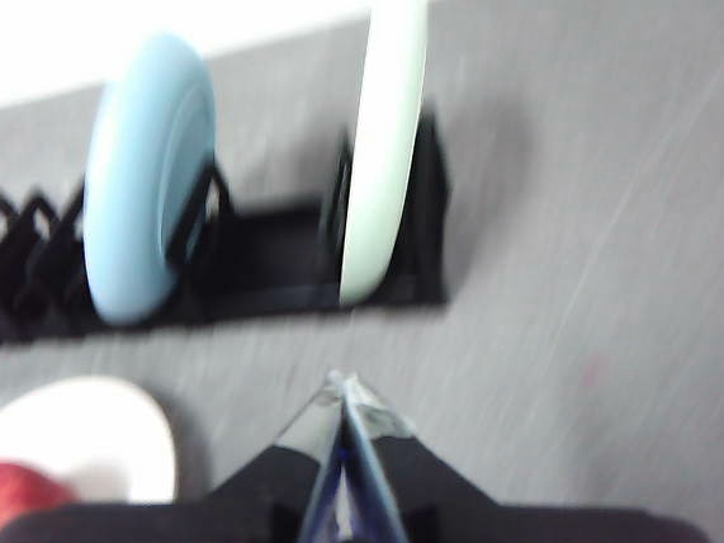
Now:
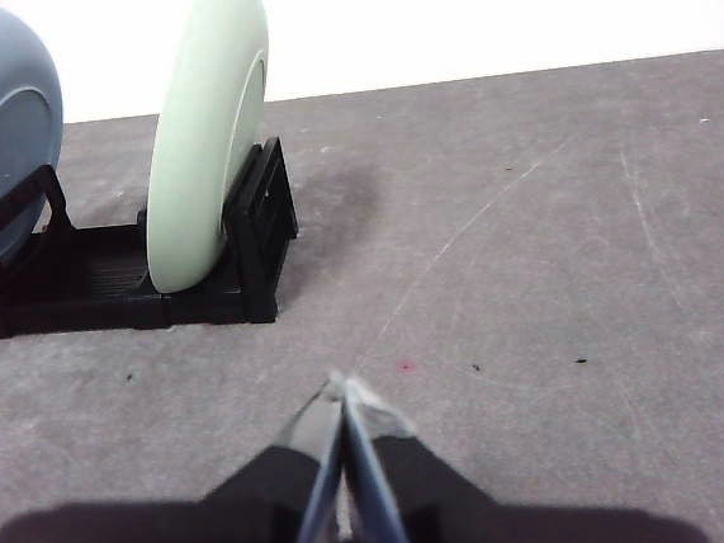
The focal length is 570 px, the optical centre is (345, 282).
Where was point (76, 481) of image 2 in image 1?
hidden
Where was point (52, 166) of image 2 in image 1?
[214, 158]
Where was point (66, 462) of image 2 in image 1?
hidden
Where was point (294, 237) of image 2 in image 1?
[450, 199]
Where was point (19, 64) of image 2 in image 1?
[183, 82]
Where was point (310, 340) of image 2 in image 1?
[491, 328]
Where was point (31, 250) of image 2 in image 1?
[207, 240]
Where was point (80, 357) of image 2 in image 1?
[278, 349]
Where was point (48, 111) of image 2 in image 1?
[206, 104]
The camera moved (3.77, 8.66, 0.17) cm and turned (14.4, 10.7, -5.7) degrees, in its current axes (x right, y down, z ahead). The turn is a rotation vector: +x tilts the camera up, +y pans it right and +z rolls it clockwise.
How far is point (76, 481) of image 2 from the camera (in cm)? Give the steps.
Match in image 1: hidden, so can't triangulate
Depth by eye ≈ 27.4 cm
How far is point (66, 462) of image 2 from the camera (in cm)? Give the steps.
Match in image 1: hidden, so can't triangulate
Depth by eye ≈ 28.5 cm
